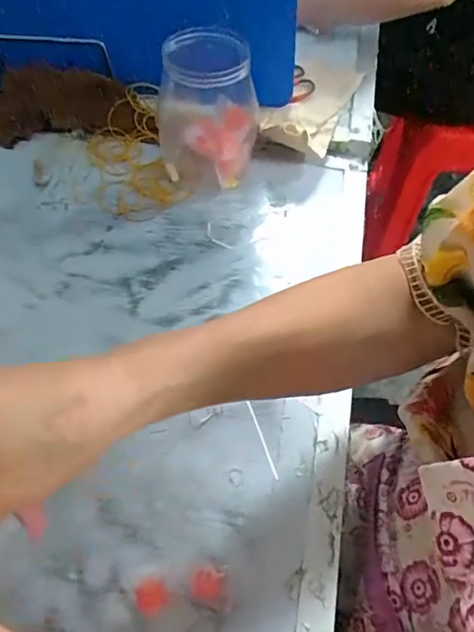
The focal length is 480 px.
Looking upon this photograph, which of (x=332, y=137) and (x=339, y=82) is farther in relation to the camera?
(x=339, y=82)

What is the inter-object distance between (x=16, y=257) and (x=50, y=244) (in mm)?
37

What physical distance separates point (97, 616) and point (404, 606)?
0.205 metres

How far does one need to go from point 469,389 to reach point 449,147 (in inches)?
27.46

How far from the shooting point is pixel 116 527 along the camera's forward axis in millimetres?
362

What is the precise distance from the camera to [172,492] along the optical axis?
1.225 ft

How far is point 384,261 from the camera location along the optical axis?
1.013 ft

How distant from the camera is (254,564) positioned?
340mm

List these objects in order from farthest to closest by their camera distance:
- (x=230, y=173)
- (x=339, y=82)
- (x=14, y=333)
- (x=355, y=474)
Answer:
(x=339, y=82) > (x=230, y=173) > (x=14, y=333) > (x=355, y=474)

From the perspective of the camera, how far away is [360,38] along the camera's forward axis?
65.7 cm

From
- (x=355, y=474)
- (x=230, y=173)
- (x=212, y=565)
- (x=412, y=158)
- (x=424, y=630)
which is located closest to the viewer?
(x=424, y=630)

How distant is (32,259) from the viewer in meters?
0.494

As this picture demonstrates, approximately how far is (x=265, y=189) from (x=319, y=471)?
30.4 cm

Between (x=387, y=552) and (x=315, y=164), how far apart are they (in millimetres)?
404

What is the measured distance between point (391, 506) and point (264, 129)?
41.3 cm

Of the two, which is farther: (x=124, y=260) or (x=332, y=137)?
(x=332, y=137)

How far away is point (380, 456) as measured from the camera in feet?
1.251

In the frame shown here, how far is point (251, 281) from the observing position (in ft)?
1.527

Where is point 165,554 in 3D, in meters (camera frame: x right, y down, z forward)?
(-0.051, 0.171, 0.346)

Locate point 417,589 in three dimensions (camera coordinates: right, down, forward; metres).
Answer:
(0.114, 0.173, 0.306)

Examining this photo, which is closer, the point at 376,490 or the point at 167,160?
the point at 376,490

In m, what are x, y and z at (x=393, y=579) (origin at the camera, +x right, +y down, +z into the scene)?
(0.104, 0.175, 0.321)

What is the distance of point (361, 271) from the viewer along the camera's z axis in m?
0.305
